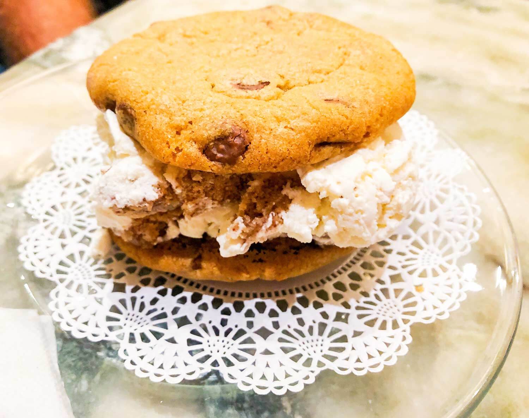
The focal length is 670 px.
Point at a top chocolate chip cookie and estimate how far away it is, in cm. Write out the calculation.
Pixel: (250, 88)
Edges: (89, 91), (412, 85)
Apparent size = √((412 - 89)² + (91 - 85)²) = 323 px
Real size ≈ 9.7 cm
Depth = focal length · real size / apparent size = 670 · 9.7 / 323 = 20.1 cm
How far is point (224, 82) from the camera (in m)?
0.200
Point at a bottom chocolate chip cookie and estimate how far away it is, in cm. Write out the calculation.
Pixel: (235, 266)
Edges: (115, 241), (347, 253)
Apparent size = √((347 - 115)² + (253 - 241)²) = 232 px
Real size ≈ 7.3 cm
Depth = focal length · real size / apparent size = 670 · 7.3 / 232 = 21.1 cm
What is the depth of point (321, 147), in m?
0.191
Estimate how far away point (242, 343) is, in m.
0.198
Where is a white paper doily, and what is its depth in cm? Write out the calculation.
Pixel: (253, 312)
Edges: (25, 267), (479, 286)
Apparent size = √((479 - 25)² + (286 - 267)²) = 454 px
Real size ≈ 14.3 cm
Depth = focal length · real size / apparent size = 670 · 14.3 / 454 = 21.1 cm
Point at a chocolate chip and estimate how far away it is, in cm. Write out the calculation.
Pixel: (227, 147)
Edges: (207, 157), (246, 136)
Apparent size = √((246 - 207)² + (157 - 136)²) = 44 px
Real size ≈ 1.2 cm
Depth = focal length · real size / apparent size = 670 · 1.2 / 44 = 18.3 cm
